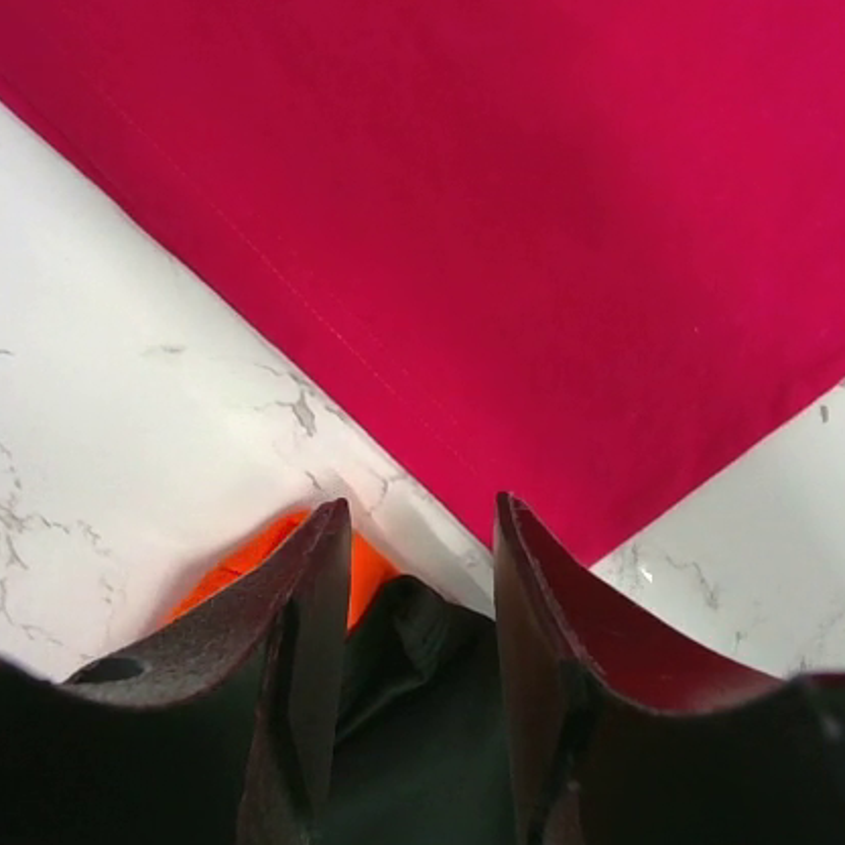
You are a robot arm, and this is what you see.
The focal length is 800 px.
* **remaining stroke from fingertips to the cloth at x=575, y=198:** 8.9 cm
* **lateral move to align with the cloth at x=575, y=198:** 3.9 cm to the right
